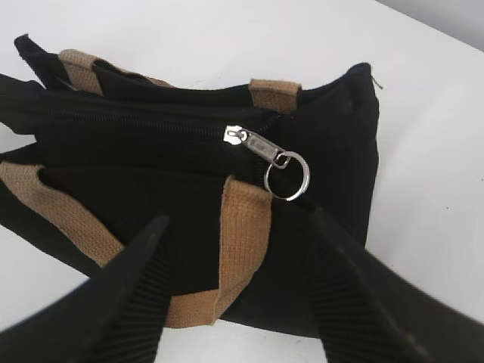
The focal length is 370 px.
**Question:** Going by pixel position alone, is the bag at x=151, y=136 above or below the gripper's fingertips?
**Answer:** above

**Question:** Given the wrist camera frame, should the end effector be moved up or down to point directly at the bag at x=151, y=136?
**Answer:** up

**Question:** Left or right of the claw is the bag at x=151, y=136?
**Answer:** left

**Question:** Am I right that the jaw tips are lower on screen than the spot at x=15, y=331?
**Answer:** no

